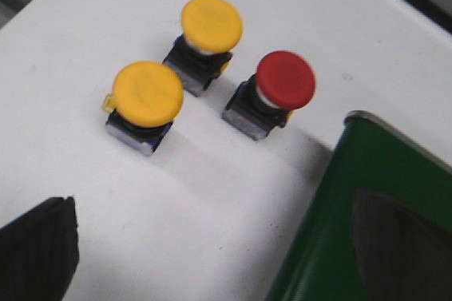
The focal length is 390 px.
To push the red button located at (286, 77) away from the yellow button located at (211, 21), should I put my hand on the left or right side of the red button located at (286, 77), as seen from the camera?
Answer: left
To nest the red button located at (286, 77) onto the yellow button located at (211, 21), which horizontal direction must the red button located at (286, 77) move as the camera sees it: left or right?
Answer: left
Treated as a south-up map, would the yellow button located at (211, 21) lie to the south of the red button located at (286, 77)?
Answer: yes
